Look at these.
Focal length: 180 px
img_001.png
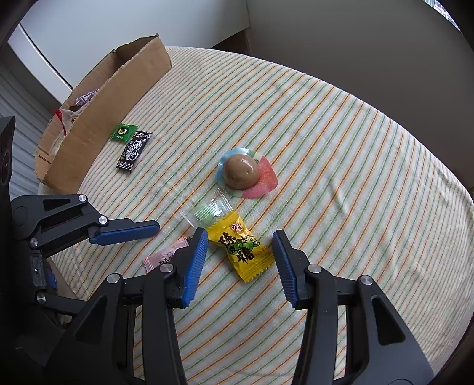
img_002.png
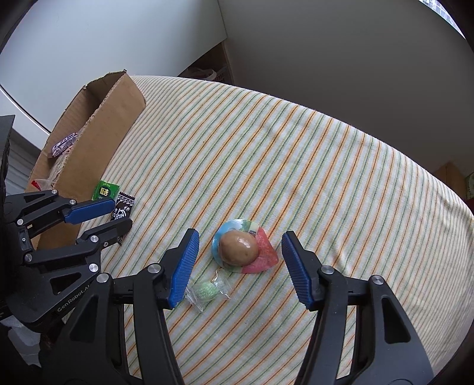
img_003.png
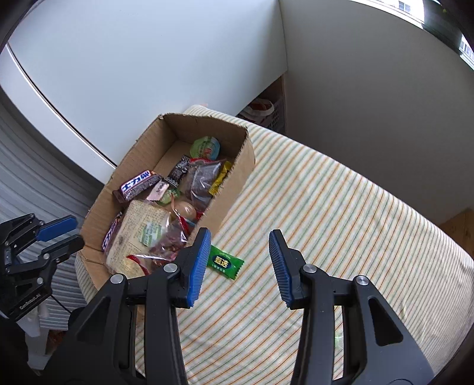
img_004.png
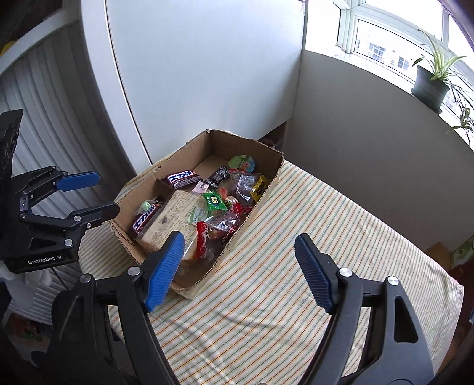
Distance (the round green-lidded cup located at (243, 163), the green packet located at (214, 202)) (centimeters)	11.1
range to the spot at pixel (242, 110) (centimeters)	47.6
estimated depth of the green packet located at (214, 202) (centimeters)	24.5
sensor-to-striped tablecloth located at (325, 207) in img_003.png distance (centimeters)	19.3
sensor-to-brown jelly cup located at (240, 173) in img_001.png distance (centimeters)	12.4
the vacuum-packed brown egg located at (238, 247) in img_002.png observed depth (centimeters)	11.1
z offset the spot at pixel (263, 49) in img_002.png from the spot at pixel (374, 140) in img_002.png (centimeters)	35.0
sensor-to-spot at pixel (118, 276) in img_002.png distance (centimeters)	12.9
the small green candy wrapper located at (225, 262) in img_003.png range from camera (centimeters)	18.9
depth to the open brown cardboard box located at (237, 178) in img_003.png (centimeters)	19.8
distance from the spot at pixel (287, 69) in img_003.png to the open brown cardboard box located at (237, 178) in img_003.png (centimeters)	57.2
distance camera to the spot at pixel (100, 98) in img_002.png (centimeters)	23.4
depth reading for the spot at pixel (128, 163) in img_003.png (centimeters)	23.8
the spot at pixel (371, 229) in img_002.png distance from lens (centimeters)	10.8
